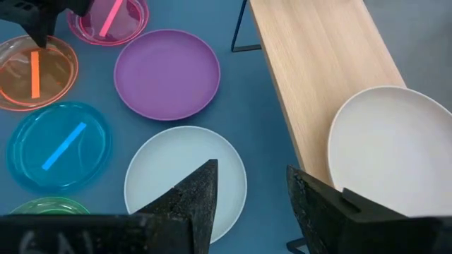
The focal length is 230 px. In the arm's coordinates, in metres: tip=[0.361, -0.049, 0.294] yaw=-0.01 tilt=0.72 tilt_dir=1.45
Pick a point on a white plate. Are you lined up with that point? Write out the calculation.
White plate: pixel (169, 159)
Spot straight below the gripper: (215, 200)
Gap right in the image ≈ -0.083 m
Gap up in the image ≈ 0.067 m
Image right, in the arm's axes = (cos(yaw), sin(yaw)) = (cos(-0.01), sin(-0.01)) = (1.000, -0.010)
Image up, in the arm's axes = (-sin(yaw), cos(yaw)) = (0.010, 1.000)
Move = gap right × image right + gap up × image up = -0.083 × (1.000, -0.010) + 0.067 × (0.010, 1.000) = (-0.082, 0.068) m
Target = tip + move = (0.361, -0.049) + (-0.082, 0.068) = (0.279, 0.019) m
Distance to move = √((-0.082)² + 0.068²) = 0.107 m
Lined up (within 0.02 m)? 0.107 ≥ 0.02, so no
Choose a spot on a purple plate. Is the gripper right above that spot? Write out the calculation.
Purple plate: pixel (167, 74)
Spot straight below the gripper: (215, 200)
Gap right in the image ≈ -0.100 m
Gap up in the image ≈ 0.233 m
Image right, in the arm's axes = (cos(yaw), sin(yaw)) = (cos(-0.01), sin(-0.01)) = (1.000, -0.010)
Image up, in the arm's axes = (-sin(yaw), cos(yaw)) = (0.010, 1.000)
Move = gap right × image right + gap up × image up = -0.100 × (1.000, -0.010) + 0.233 × (0.010, 1.000) = (-0.098, 0.234) m
Target = tip + move = (0.361, -0.049) + (-0.098, 0.234) = (0.263, 0.185) m
Distance to move = √((-0.098)² + 0.234²) = 0.254 m
Lined up (within 0.02 m)? 0.254 ≥ 0.02, so no
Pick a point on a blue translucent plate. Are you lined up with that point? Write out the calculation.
Blue translucent plate: pixel (59, 146)
Spot straight below the gripper: (215, 200)
Gap right in the image ≈ -0.268 m
Gap up in the image ≈ 0.082 m
Image right, in the arm's axes = (cos(yaw), sin(yaw)) = (cos(-0.01), sin(-0.01)) = (1.000, -0.010)
Image up, in the arm's axes = (-sin(yaw), cos(yaw)) = (0.010, 1.000)
Move = gap right × image right + gap up × image up = -0.268 × (1.000, -0.010) + 0.082 × (0.010, 1.000) = (-0.267, 0.085) m
Target = tip + move = (0.361, -0.049) + (-0.267, 0.085) = (0.094, 0.036) m
Distance to move = √((-0.267)² + 0.085²) = 0.280 m
Lined up (within 0.02 m)? 0.280 ≥ 0.02, so no
